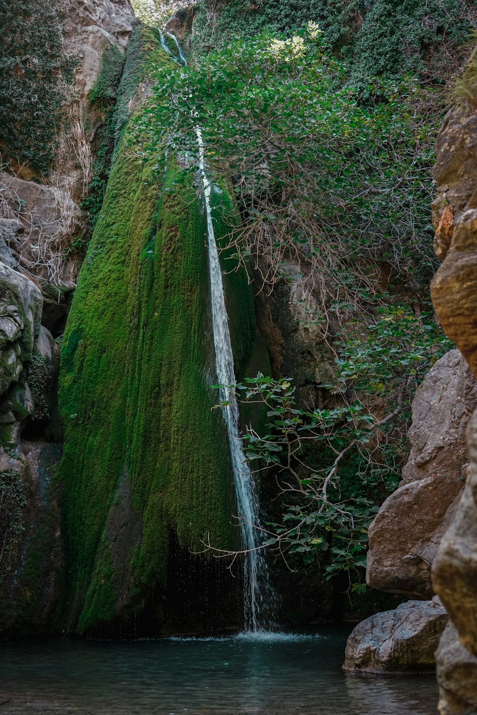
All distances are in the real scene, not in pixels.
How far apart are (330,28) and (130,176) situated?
5274 mm

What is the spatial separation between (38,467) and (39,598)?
1606 millimetres

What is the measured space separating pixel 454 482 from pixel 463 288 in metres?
2.48

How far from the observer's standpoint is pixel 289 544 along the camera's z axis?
809 centimetres

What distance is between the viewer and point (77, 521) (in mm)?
7555

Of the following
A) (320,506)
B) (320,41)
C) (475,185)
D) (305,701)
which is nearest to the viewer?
(475,185)

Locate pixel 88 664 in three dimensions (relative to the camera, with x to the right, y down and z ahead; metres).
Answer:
(-1.28, 2.60, 5.14)

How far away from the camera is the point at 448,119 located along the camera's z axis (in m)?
3.42

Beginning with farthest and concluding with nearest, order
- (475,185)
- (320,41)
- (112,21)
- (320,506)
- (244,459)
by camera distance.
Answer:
1. (112,21)
2. (320,41)
3. (244,459)
4. (320,506)
5. (475,185)

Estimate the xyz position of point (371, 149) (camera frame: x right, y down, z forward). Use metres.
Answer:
(2.02, -3.14, 9.16)

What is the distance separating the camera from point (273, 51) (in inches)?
339

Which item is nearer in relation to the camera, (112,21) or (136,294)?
(136,294)

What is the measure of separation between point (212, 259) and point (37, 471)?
12.5 feet

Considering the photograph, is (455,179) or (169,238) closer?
(455,179)

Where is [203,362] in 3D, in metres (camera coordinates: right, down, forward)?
(-0.47, 0.07, 8.04)

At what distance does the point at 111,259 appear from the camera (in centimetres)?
936

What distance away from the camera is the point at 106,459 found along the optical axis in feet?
25.5

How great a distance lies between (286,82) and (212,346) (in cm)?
404

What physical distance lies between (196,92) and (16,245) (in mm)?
4236

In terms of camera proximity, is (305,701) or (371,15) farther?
(371,15)

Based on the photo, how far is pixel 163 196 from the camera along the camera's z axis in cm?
930

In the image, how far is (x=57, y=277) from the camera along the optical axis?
10969 mm

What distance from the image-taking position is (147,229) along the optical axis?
9.16 metres
